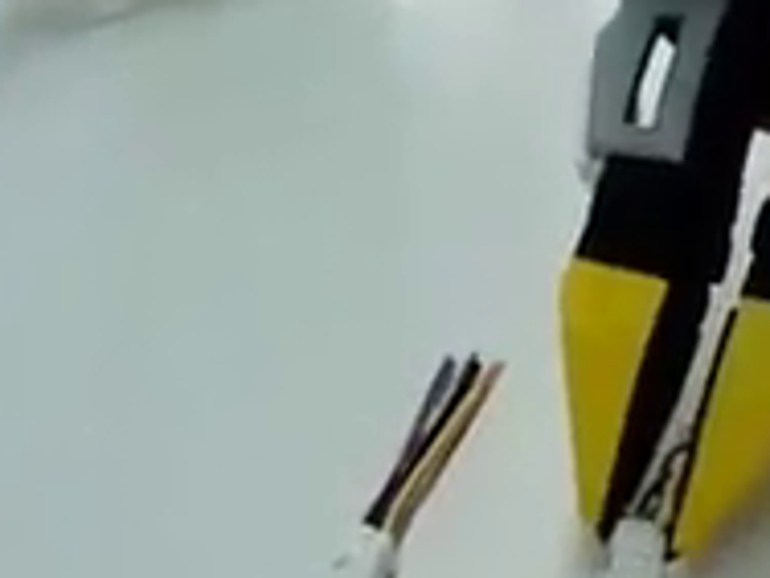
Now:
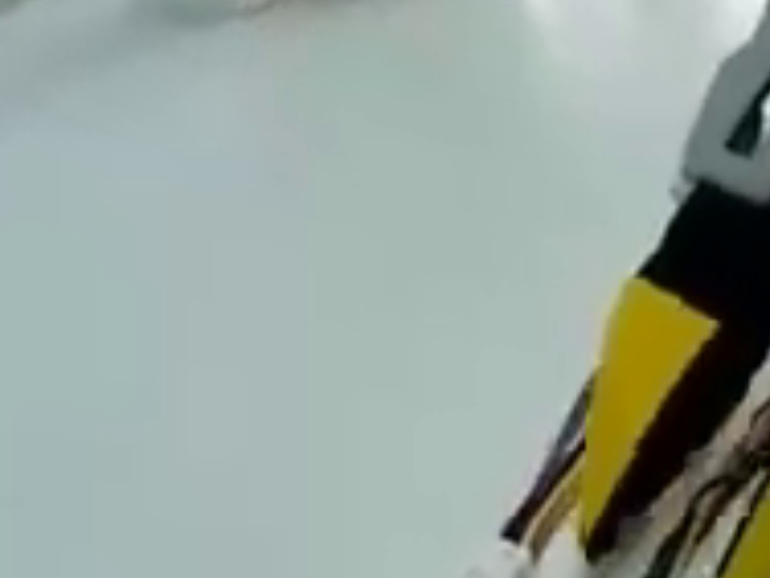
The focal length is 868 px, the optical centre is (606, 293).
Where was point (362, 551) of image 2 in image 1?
[248, 542]
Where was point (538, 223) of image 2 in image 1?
[397, 211]
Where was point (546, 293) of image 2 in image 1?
[406, 280]
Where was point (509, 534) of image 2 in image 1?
[371, 519]
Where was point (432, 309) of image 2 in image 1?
[299, 305]
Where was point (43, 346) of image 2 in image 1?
out of view
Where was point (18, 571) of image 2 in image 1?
out of view
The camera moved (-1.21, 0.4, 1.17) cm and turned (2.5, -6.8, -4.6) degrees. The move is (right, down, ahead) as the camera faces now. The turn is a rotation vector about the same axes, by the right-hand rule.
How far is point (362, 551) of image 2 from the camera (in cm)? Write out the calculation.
In image 1: (248, 542)
Lens distortion: too large to triangulate
Estimated depth ≈ 16.8 cm
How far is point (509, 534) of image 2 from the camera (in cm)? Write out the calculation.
In image 1: (371, 519)
Lens distortion: too large to triangulate
Estimated depth ≈ 16.7 cm
